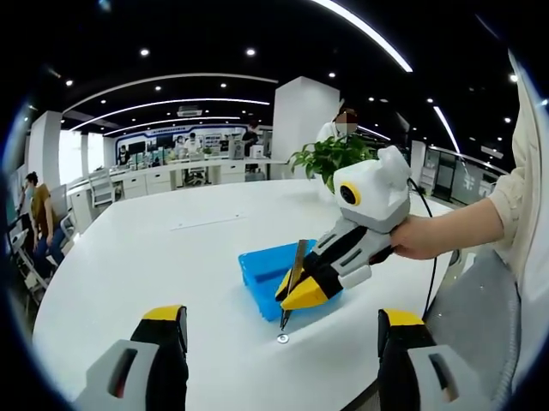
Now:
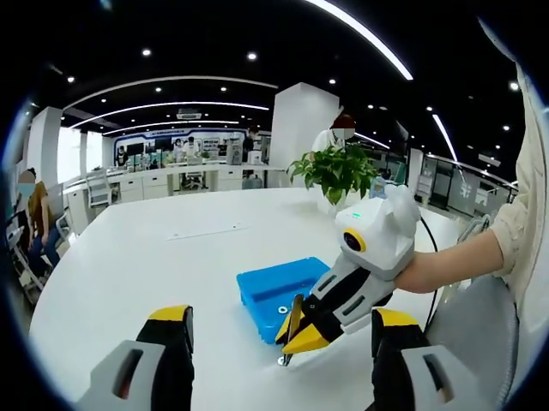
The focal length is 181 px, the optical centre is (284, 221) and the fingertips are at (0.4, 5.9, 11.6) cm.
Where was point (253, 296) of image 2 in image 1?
[255, 277]
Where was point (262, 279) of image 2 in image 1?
[264, 260]
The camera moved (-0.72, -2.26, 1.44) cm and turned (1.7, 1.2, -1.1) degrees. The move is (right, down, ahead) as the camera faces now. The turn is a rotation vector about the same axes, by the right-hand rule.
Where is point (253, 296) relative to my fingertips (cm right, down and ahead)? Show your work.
Same point in image 1: (255, 277)
Lens distortion: too large to triangulate
Depth by eye ≈ 30.1 cm
Right of the camera ≈ -5.5 cm
Down from the camera ≈ 13.5 cm
Offset = (right, down, depth) - fingertips = (-5.5, 13.5, 30.1) - (0.4, 5.9, 11.6) = (-5.9, 7.6, 18.5) cm
Would the fingertips close on that exact spot? no
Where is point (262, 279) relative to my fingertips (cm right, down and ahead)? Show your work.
Same point in image 1: (264, 260)
Lens distortion: too large to triangulate
Depth by eye ≈ 30.6 cm
Right of the camera ≈ -3.9 cm
Down from the camera ≈ 10.3 cm
Offset = (right, down, depth) - fingertips = (-3.9, 10.3, 30.6) - (0.4, 5.9, 11.6) = (-4.3, 4.4, 19.0) cm
Would the fingertips close on that exact spot? no
